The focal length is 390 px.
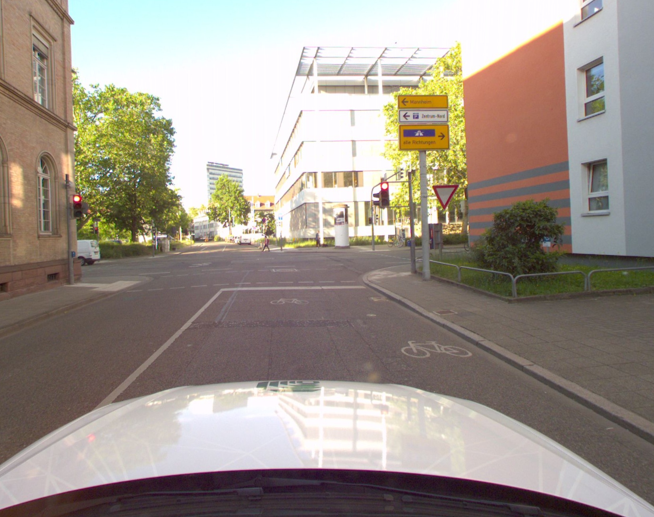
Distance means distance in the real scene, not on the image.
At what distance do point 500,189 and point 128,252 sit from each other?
30642 mm

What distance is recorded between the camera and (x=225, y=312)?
7686 millimetres

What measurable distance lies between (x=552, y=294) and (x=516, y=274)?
3.43ft

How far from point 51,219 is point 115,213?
32.2m

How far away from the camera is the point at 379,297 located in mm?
9966

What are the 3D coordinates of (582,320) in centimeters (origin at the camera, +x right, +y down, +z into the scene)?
(382, 90, 645)

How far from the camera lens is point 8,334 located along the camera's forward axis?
6.68 metres

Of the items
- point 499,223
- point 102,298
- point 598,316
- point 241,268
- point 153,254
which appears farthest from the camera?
point 153,254

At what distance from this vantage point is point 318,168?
46.9 metres

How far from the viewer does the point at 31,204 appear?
11.0m

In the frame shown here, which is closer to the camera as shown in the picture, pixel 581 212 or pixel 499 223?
pixel 499 223

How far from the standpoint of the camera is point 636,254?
431 inches

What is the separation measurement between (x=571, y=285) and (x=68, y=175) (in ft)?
51.0

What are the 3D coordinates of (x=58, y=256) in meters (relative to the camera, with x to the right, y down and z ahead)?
(-9.57, -0.06, 12.63)

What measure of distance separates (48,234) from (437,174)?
3748 cm

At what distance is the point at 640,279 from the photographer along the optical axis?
8.69 m

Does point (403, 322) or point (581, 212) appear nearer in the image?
point (403, 322)

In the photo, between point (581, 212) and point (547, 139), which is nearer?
point (581, 212)

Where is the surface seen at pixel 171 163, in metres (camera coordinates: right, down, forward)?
(-14.75, -8.78, 34.11)

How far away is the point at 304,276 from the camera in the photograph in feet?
46.8

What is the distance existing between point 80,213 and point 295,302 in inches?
375

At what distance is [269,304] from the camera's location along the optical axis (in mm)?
8674

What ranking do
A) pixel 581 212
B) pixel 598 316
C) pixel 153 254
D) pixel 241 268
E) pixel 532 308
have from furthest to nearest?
pixel 153 254
pixel 241 268
pixel 581 212
pixel 532 308
pixel 598 316
